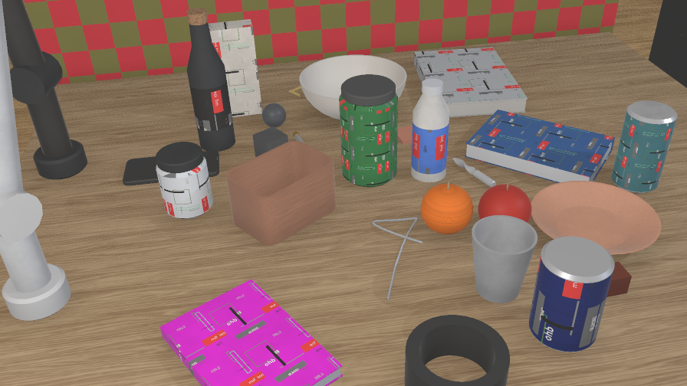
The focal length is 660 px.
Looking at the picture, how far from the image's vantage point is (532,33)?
4.831 feet

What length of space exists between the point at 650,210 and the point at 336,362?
1.613 ft

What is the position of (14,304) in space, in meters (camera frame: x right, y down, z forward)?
(-0.387, 0.131, 0.779)

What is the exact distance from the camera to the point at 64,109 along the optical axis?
1263mm

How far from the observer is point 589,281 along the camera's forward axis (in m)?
0.666

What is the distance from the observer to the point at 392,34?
1420 millimetres

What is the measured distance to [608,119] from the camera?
1161 mm

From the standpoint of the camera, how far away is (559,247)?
0.706m

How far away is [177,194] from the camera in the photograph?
3.037 ft

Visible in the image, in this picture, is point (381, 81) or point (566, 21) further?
point (566, 21)

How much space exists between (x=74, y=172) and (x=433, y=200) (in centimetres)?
58.0

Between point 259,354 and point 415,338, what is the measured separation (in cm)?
17.0

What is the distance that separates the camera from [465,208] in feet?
2.862

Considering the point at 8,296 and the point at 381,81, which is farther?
the point at 381,81

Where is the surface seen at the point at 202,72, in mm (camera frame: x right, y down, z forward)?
(-219, -188, 1033)

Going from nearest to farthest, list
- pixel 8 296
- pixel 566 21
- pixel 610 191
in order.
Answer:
1. pixel 8 296
2. pixel 610 191
3. pixel 566 21

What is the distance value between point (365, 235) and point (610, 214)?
345 mm

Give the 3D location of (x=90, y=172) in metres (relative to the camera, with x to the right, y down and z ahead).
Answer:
(-0.409, -0.033, 1.071)

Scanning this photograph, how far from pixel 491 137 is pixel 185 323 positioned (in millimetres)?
575

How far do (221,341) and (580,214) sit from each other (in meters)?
0.525

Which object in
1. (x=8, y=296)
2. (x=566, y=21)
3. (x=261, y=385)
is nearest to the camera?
(x=261, y=385)

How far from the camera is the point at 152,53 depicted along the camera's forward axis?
4.463 feet

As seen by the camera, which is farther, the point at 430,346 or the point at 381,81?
the point at 381,81
